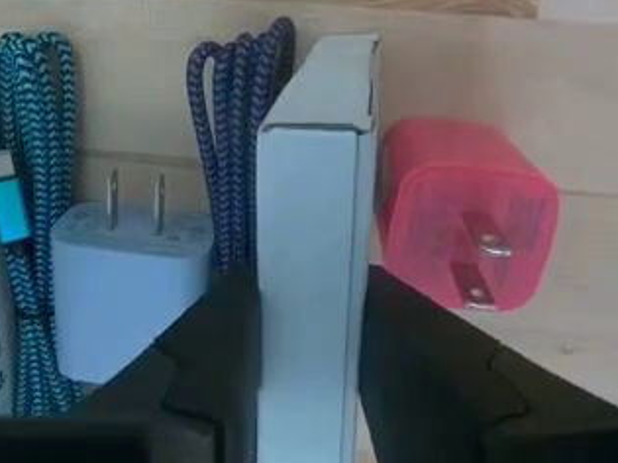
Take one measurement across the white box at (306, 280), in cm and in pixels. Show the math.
Physical size ≈ 1.5 cm
Endpoints: (260, 280), (366, 282)
Size in pixels = sqrt((366 - 260)^2 + (282 - 280)^2) = 106 px
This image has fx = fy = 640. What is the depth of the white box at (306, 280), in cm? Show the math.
Distance = focal length * physical size / size in pixels = 640 * 1.5 / 106 = 9.1 cm
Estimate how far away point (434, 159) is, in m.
0.135
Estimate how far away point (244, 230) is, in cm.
16.3
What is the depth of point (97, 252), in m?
0.161
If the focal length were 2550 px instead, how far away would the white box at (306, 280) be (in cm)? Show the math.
Distance = focal length * physical size / size in pixels = 2550 * 1.5 / 106 = 36.1 cm
